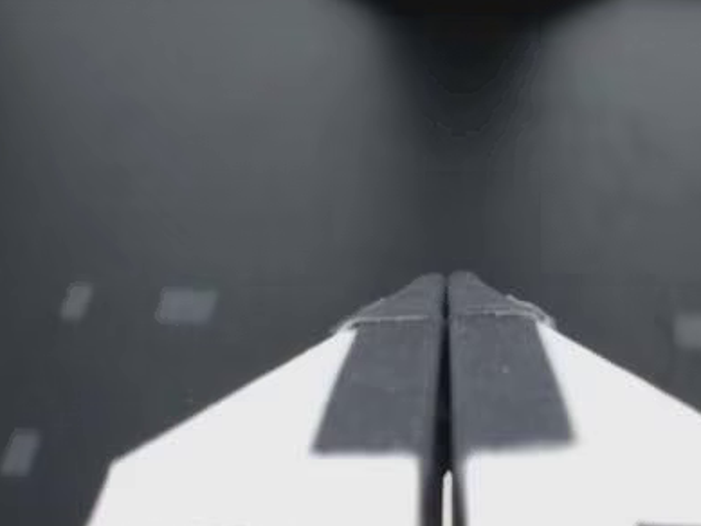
From where the picture was taken, the spot at <24, 4> is about 67 cm away.
Along the camera's viewing axis, the spot at <60, 305> is 49 cm out.
The range from the camera to the spot at <289, 175> is 55 cm.
The spot at <179, 191> and the spot at <24, 4> sit about 20 cm from each other.
The direct distance between the spot at <96, 90> and the spot at <671, 181> works out to 29 cm.
Of the spot at <217, 377> and the spot at <671, 181>, the one in front from the camera's view is the spot at <217, 377>.
